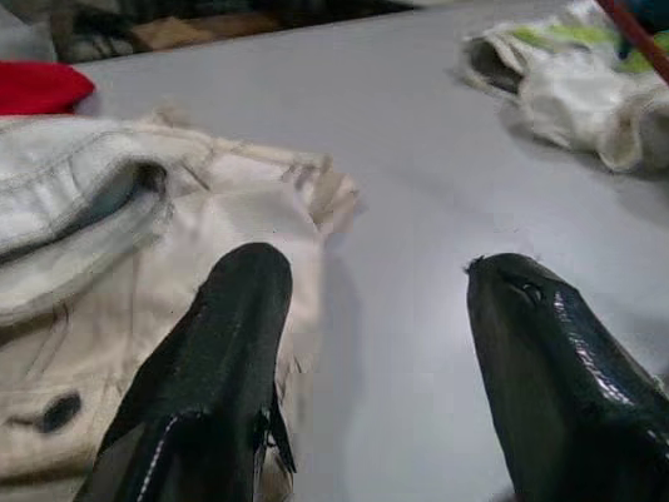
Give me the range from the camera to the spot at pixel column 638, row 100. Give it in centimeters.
Roughly 40.1 centimeters from the viewpoint.
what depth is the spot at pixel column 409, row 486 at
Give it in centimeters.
20.3 centimeters, roughly.
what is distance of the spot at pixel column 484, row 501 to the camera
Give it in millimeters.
Estimated at 199 millimeters.
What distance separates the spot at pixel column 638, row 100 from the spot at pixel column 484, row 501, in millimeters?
Roughly 353 millimeters in a straight line.
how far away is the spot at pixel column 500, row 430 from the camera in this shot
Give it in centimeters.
Roughly 8.5 centimeters from the viewpoint.
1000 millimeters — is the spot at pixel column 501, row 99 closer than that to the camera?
yes
